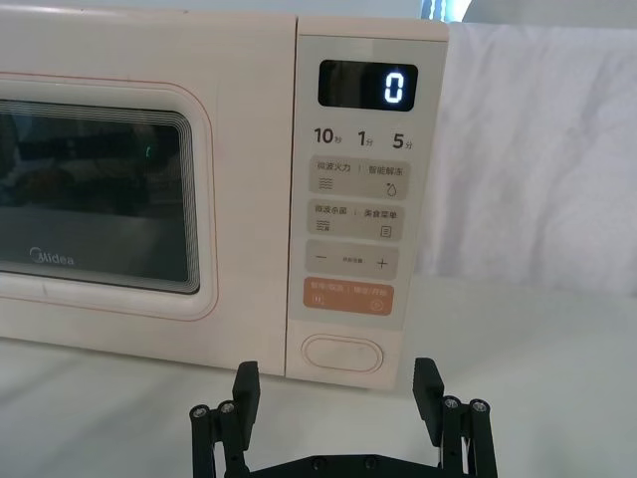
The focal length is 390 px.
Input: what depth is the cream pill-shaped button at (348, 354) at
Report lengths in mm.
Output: 274 mm, roughly.
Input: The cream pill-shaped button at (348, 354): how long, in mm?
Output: It's 56 mm long.
